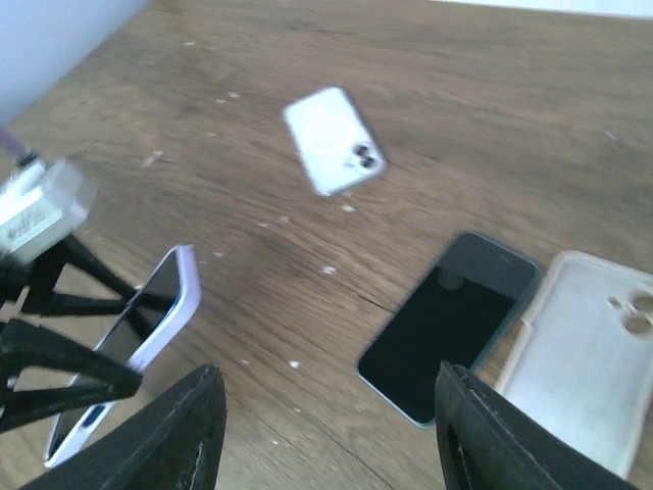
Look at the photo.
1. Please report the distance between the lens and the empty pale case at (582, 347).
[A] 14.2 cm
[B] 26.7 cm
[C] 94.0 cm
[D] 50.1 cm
[B] 26.7 cm
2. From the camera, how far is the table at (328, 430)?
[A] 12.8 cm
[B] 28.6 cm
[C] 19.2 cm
[B] 28.6 cm
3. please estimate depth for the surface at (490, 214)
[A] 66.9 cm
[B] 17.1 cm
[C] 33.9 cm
[C] 33.9 cm
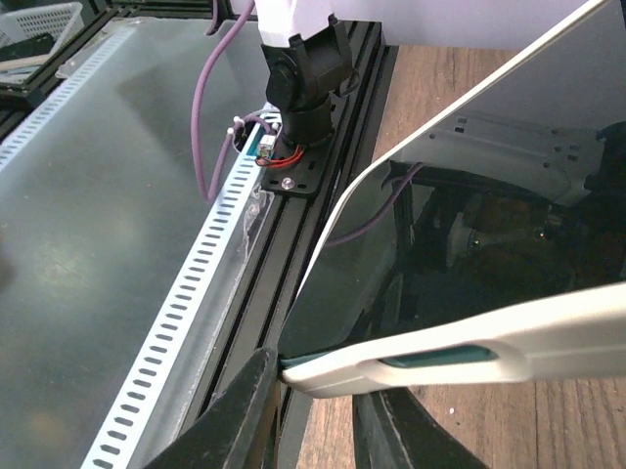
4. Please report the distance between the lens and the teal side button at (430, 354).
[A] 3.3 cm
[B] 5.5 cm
[B] 5.5 cm
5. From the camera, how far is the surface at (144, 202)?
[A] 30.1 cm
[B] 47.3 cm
[B] 47.3 cm
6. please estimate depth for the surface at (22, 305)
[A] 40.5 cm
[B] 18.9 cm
[A] 40.5 cm
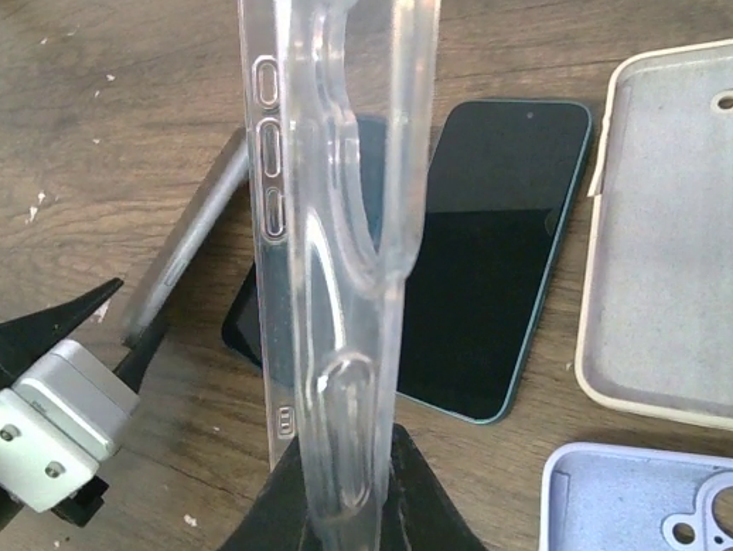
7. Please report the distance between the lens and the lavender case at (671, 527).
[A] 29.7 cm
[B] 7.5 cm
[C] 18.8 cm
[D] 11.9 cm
[C] 18.8 cm
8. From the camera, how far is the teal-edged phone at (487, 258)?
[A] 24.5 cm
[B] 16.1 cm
[A] 24.5 cm
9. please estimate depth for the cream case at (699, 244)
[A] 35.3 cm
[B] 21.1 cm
[B] 21.1 cm
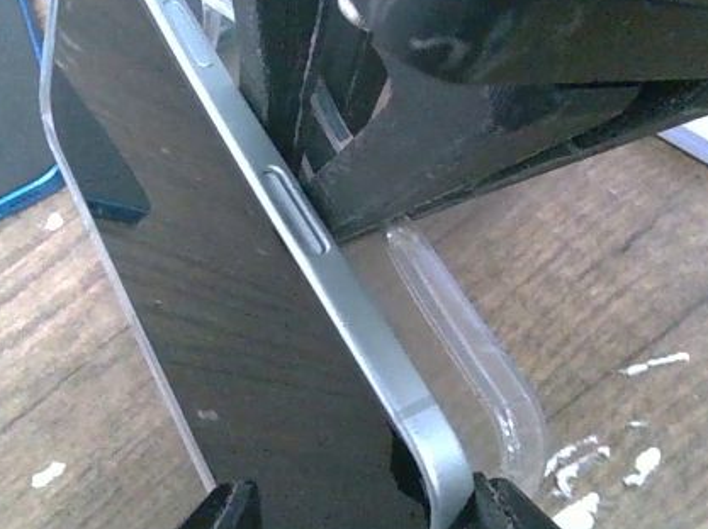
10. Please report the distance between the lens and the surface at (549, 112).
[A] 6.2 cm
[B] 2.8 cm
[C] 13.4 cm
[A] 6.2 cm
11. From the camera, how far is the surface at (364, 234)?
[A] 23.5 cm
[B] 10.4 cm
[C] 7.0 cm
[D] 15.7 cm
[B] 10.4 cm
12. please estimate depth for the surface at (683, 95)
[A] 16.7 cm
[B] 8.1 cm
[B] 8.1 cm
